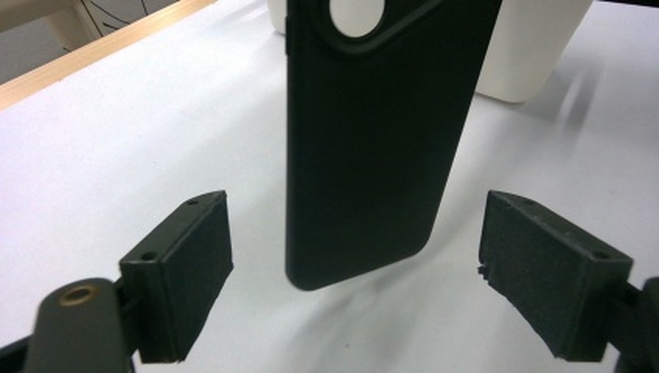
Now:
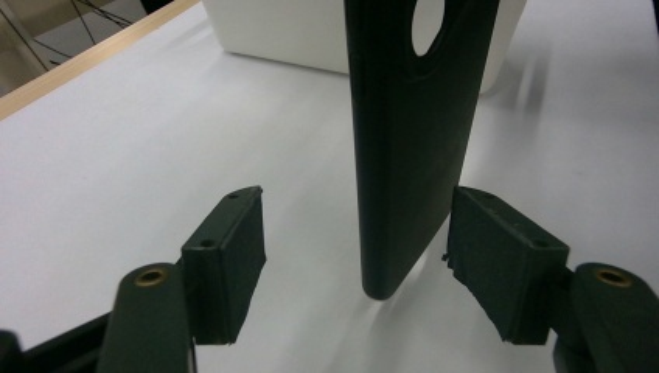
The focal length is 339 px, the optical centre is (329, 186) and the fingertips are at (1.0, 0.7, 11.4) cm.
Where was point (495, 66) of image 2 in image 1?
[542, 75]
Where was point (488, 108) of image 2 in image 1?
[528, 116]
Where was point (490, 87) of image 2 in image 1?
[533, 96]
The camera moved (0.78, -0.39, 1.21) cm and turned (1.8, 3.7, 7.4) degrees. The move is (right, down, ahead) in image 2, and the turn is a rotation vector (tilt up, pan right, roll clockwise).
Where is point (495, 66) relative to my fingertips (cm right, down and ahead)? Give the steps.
In image 1: (542, 75)
Lens distortion: small
With the camera's turn undone = (542, 75) rotated by (-1.8, -3.7, -7.4) degrees = (496, 67)
Parallax in x = 496 - 495 = 1 px, too small to triangulate
Depth by eye ~ 24.2 cm
Right of the camera = (x - centre x) * depth / focal length = (495 - 329) * 24.2 / 339 = 11.9 cm
Down from the camera = (y - centre y) * depth / focal length = (66 - 186) * 24.2 / 339 = -8.6 cm
Offset = (right, down, depth) - fingertips = (11.9, -8.6, 24.2) - (1.0, 0.7, 11.4) = (10.9, -9.3, 12.8) cm
Would closing now pinch that exact spot? no
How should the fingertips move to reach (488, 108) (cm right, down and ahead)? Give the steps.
In image 1: (528, 116)
Lens distortion: small
With the camera's turn undone = (528, 116) rotated by (-1.8, -3.7, -7.4) degrees = (489, 107)
Parallax in x = 489 - 488 = 1 px, too small to triangulate
Depth by eye ~ 26.2 cm
Right of the camera ~ 12.4 cm
Down from the camera ~ -6.2 cm
Offset = (right, down, depth) - fingertips = (12.4, -6.2, 26.2) - (1.0, 0.7, 11.4) = (11.4, -6.9, 14.8) cm
Would closing now pinch that exact spot? no
